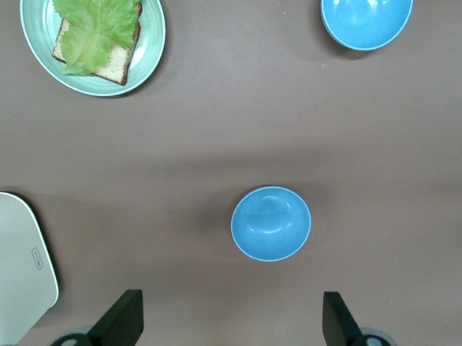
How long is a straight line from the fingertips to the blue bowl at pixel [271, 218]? About 393 millimeters
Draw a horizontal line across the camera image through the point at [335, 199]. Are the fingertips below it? Yes
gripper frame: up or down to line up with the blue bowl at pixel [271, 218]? Down
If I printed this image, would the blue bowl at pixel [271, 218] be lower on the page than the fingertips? No
